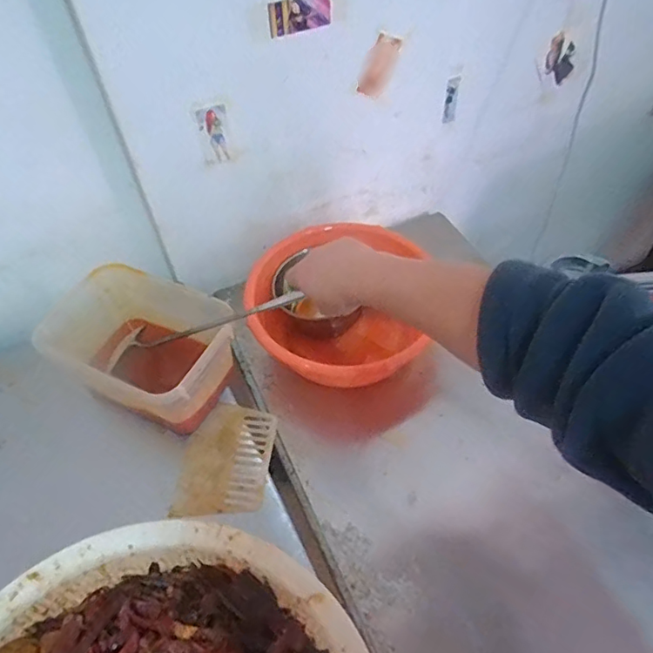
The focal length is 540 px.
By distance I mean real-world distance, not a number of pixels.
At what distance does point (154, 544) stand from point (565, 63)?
95.9 centimetres

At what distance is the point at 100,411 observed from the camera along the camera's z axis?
0.754m

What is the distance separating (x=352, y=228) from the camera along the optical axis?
85.6cm

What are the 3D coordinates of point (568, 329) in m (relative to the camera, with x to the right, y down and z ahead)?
(0.167, 0.002, 0.374)

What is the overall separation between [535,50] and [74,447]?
3.098 feet

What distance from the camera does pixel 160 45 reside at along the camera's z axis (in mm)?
642

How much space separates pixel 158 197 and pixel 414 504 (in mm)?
550

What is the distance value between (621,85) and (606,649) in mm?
960

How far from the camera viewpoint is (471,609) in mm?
622

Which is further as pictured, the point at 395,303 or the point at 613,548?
the point at 613,548

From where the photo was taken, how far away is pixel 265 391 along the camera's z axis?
0.817 meters

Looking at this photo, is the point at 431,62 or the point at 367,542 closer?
the point at 367,542

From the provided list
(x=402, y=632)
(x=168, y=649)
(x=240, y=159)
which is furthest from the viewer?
(x=240, y=159)

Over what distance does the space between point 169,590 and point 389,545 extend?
29.2 centimetres

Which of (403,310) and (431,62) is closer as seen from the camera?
(403,310)

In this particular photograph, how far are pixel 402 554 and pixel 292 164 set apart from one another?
56.5 centimetres

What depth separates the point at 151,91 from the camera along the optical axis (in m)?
0.667

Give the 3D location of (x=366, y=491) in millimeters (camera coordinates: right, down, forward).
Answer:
(52, 217, 712)

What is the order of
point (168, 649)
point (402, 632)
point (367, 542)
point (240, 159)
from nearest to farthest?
point (168, 649), point (402, 632), point (367, 542), point (240, 159)

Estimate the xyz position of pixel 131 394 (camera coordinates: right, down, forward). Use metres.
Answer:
(-0.232, 0.081, 0.646)

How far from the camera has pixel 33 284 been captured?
84.0 centimetres

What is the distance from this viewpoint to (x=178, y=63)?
65.8 centimetres

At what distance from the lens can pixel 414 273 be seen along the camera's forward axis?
0.478 meters
